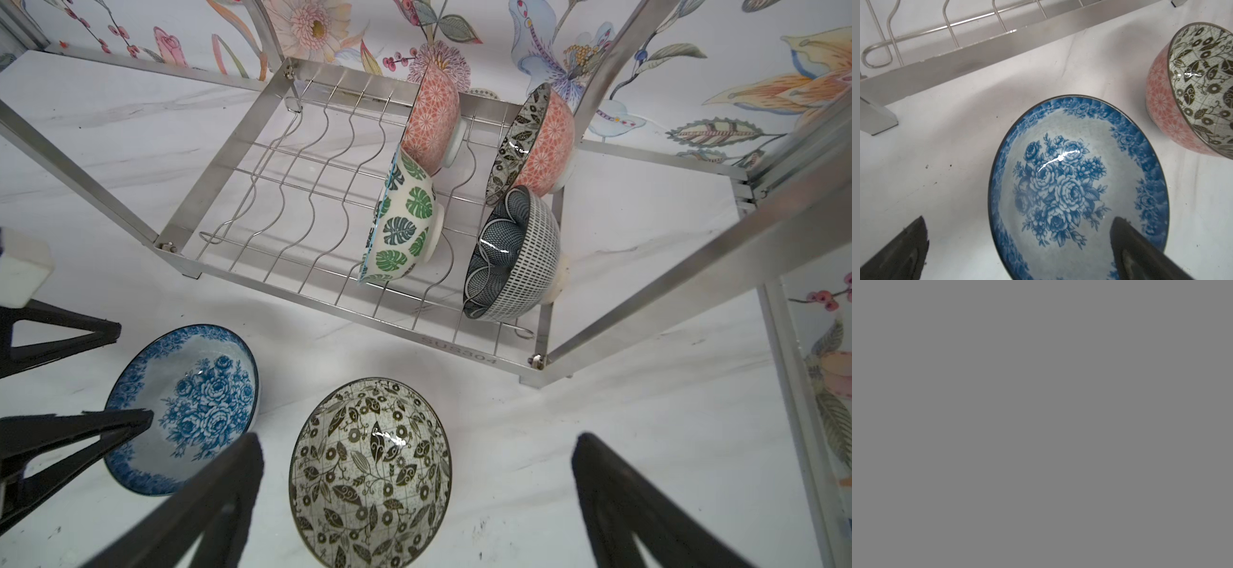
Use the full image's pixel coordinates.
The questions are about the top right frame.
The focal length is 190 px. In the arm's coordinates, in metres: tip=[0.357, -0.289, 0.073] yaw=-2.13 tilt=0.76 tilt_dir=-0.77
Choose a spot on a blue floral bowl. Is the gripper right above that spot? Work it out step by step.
Blue floral bowl: pixel (1076, 191)
Going straight down, the gripper lands at: (1010, 221)
Offset right in the picture ≈ 0.062 m
Offset up in the picture ≈ 0.014 m
Picture right, in the arm's axes = (cos(yaw), sin(yaw)) = (cos(-2.13), sin(-2.13)) = (-0.531, -0.848)
Picture up, in the arm's axes = (-sin(yaw), cos(yaw)) = (0.848, -0.531)
Move = offset right * picture right + offset up * picture up = 0.062 * (-0.531, -0.848) + 0.014 * (0.848, -0.531) = (-0.021, -0.060) m
Target = tip + move = (0.357, -0.289) + (-0.021, -0.060) = (0.336, -0.349) m
Distance to move = sqrt((-0.021)^2 + (-0.060)^2) = 0.064 m
Lined up (within 0.02 m)? 0.064 >= 0.02, so no
